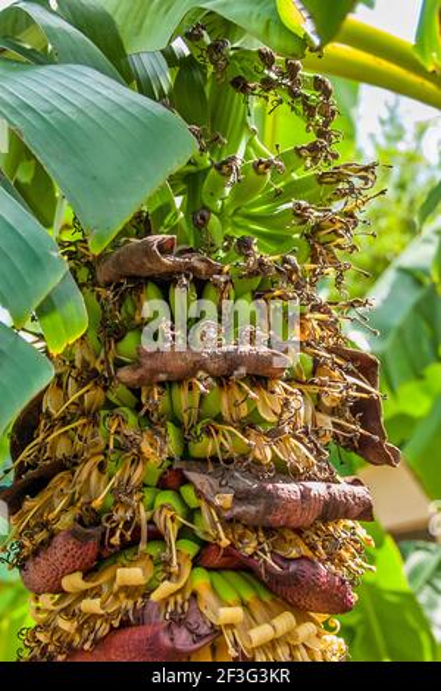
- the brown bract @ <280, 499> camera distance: 165 cm
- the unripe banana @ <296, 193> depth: 183 cm
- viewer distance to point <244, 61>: 183 cm
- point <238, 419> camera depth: 171 cm
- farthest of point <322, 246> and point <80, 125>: point <322, 246>
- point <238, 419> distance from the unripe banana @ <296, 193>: 27 cm
